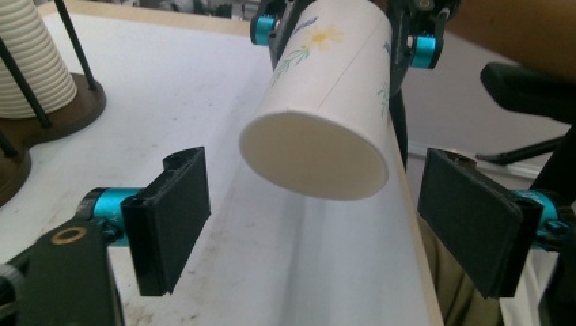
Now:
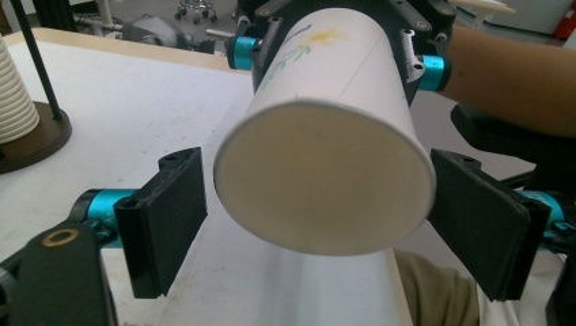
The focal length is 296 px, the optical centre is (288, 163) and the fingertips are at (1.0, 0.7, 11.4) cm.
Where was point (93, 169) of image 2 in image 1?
[129, 135]
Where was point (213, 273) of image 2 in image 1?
[245, 229]
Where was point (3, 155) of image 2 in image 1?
[50, 123]
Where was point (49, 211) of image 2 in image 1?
[96, 174]
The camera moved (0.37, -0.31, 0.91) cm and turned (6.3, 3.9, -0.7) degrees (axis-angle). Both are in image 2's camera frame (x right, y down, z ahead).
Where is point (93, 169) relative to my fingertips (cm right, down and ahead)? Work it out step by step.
Match in image 1: (129, 135)
Lens distortion: small, but the parallax is too slight for a reliable depth
Estimated depth ≈ 25.7 cm
Right of the camera ≈ -17.1 cm
Down from the camera ≈ 0.5 cm
From the fingertips = (right, down, depth) − fingertips = (-17.1, 0.5, 25.7) − (1.0, 0.7, 11.4) = (-18.1, -0.2, 14.3) cm
If I closed now, would that point be between the fingertips? no
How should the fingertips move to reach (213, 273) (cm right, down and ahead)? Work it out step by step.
Match in image 1: (245, 229)
Lens distortion: small
Corrected for the turn = (245, 229) rotated by (-6.3, -3.9, 0.7) degrees = (221, 265)
Disparity in x = 221 − 213 = 8 px, too small to triangulate
Estimated depth ≈ 19.7 cm
Right of the camera = (x − centre x) × depth / focal length = (213 − 288) × 19.7 / 296 = -5.0 cm
Down from the camera = (y − centre y) × depth / focal length = (273 − 163) × 19.7 / 296 = 7.3 cm
From the fingertips = (right, down, depth) − fingertips = (-5.0, 7.3, 19.7) − (1.0, 0.7, 11.4) = (-6.0, 6.6, 8.3) cm
If I closed now, would that point be between the fingertips? no
